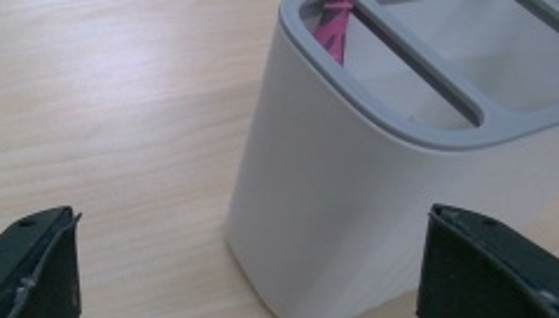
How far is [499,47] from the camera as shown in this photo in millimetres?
235

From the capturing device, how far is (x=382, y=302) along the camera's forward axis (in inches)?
8.68

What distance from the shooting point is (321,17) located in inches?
6.82

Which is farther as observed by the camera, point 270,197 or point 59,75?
point 59,75

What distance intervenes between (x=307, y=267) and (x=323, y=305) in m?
0.02

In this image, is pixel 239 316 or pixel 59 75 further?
pixel 59 75

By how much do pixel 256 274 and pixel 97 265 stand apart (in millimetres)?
67

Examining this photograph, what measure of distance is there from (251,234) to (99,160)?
9.2 centimetres

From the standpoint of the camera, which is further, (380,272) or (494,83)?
(494,83)

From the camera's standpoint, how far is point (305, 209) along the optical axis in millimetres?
166

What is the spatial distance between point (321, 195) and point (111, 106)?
0.16 metres

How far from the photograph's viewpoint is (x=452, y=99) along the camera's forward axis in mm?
156

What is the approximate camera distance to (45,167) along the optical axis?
9.05 inches

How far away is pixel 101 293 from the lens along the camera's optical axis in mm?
194

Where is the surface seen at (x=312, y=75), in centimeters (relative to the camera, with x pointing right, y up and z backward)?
(0.8, 2.2, -14.4)

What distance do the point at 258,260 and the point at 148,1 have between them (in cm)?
23.1

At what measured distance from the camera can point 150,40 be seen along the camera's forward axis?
1.058 ft

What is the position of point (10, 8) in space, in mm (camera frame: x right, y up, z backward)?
(-171, 97, -310)

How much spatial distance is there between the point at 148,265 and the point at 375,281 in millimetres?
93

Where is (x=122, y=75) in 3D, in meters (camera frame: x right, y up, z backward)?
(-0.092, 0.049, -0.292)

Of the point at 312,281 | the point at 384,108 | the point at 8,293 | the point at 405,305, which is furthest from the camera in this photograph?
the point at 405,305

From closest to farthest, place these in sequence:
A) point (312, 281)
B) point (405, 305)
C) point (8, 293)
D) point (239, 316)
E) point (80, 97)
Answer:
point (8, 293) < point (312, 281) < point (239, 316) < point (405, 305) < point (80, 97)

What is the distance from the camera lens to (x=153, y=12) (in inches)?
13.62
